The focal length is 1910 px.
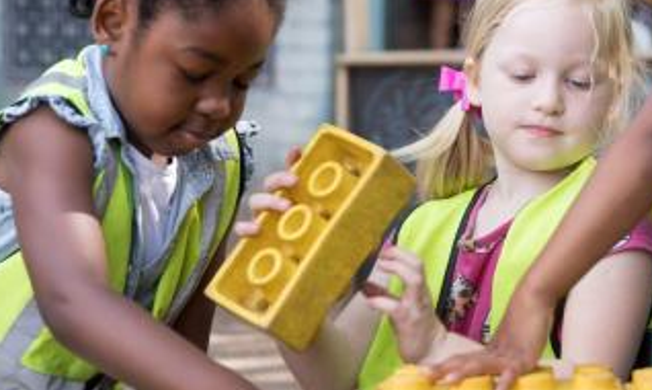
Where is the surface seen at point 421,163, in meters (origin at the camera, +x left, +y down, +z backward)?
(-0.18, -0.06, -3.59)

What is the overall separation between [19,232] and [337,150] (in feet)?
1.53

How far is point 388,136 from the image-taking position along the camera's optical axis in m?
6.87

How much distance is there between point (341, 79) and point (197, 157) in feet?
12.3

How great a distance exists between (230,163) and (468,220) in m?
0.43

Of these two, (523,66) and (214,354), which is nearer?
(523,66)

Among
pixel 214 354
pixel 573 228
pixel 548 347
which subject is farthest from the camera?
pixel 214 354

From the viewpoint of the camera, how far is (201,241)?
10.7 ft

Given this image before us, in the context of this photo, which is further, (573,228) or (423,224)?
(423,224)

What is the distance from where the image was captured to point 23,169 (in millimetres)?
2826

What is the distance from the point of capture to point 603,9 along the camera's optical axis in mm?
3164

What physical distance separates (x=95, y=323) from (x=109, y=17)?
22.7 inches

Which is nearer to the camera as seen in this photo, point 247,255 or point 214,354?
point 247,255

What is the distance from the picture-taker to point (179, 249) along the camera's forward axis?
10.5 ft

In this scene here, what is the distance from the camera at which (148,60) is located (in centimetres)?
290

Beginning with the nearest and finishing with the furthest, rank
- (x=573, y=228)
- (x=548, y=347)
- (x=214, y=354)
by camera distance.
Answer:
1. (x=573, y=228)
2. (x=548, y=347)
3. (x=214, y=354)

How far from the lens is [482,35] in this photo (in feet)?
10.7

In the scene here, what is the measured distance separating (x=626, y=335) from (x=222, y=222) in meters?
0.73

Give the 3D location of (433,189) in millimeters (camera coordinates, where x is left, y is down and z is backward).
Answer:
(-201, -9, -3562)

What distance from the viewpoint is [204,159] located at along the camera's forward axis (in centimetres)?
325

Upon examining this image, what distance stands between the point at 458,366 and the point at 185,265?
93cm

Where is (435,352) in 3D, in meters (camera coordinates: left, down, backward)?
(-0.17, 0.24, -2.98)

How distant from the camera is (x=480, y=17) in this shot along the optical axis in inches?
130
